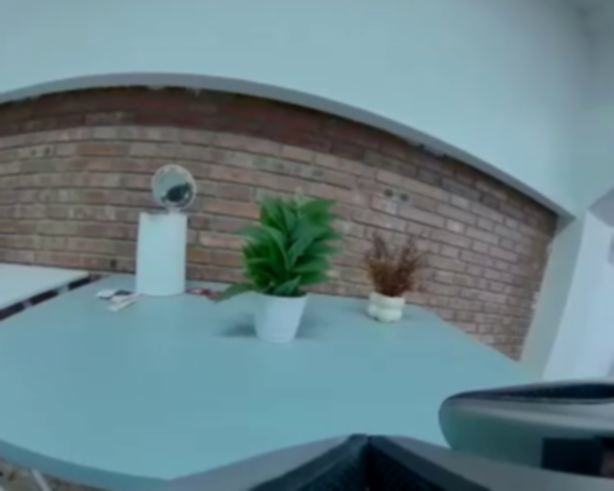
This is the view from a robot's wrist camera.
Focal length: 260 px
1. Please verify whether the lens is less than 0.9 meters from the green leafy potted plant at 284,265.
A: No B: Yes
B
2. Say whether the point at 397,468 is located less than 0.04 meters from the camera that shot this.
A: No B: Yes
A
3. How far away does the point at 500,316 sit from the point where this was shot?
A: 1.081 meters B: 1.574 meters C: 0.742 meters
A
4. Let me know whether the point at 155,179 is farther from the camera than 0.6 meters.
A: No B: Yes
B
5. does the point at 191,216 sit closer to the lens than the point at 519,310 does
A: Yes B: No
A
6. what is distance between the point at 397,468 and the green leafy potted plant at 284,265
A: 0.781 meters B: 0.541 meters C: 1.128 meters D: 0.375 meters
D
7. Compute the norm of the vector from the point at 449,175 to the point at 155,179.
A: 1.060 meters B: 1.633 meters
A
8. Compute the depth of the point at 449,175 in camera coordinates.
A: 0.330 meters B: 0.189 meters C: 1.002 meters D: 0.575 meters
C
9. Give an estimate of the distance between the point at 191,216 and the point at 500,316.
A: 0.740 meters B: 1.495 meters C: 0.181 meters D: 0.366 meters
B
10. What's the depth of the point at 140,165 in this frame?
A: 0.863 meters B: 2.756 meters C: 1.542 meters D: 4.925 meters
A
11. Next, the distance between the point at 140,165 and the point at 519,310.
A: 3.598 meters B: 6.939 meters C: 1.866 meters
C
